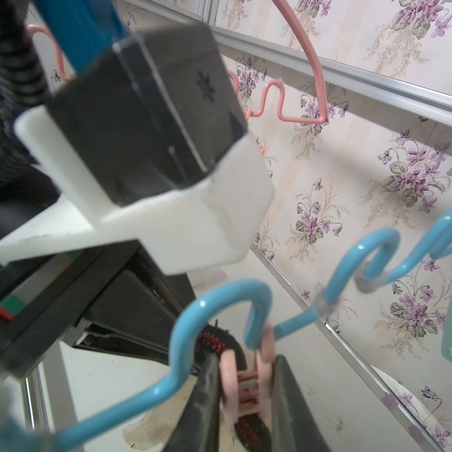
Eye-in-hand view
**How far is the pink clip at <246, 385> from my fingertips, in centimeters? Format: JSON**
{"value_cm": 0.8}

